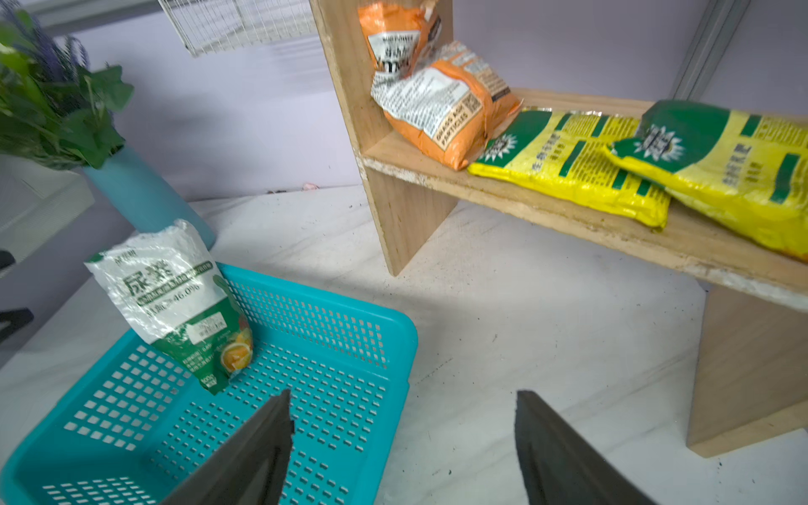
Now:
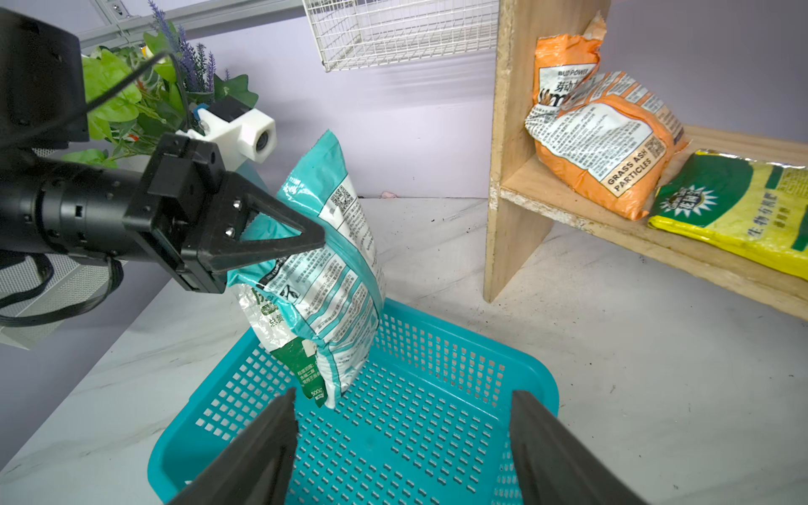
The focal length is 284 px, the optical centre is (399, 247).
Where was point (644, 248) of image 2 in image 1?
[466, 193]
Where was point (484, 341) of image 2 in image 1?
[361, 305]
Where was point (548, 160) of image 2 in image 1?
[394, 124]
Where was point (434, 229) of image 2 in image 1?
[351, 214]
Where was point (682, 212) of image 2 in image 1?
[490, 157]
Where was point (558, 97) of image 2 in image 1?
[390, 64]
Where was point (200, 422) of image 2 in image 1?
[70, 426]
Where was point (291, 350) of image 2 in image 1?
[173, 339]
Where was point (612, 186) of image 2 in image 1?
[440, 141]
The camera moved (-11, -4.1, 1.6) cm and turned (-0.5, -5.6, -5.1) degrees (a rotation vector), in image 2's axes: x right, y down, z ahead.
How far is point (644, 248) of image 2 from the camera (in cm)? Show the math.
Match in image 1: (466, 193)
Lens distortion: small
Without the rotation = (466, 193) rotated by (0.5, 5.6, 5.1) degrees = (501, 196)
Shift in x = 501 − 644 = -143 px
Pixels from centre = 501 − 399 = 102 px
Depth = (focal length × move right − pixels from centre × move ahead) / shift = (284 × (-11) − 102 × 1.6) / (-143) = (-3124 − 163.2) / (-143) = -3287.2 / (-143) = 23.0 cm
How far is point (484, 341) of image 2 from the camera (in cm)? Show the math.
Match in image 1: (361, 305)
Lens distortion: small
Without the rotation = (361, 305) rotated by (0.5, 5.6, 5.1) degrees = (384, 300)
Shift in x = 384 − 484 = -100 px
Pixels from centre = 384 − 399 = -15 px
Depth = (focal length × move right − pixels from centre × move ahead) / shift = (284 × (-11) − (-15) × 1.6) / (-100) = (-3124 − (-24)) / (-100) = -3100 / (-100) = 31.0 cm
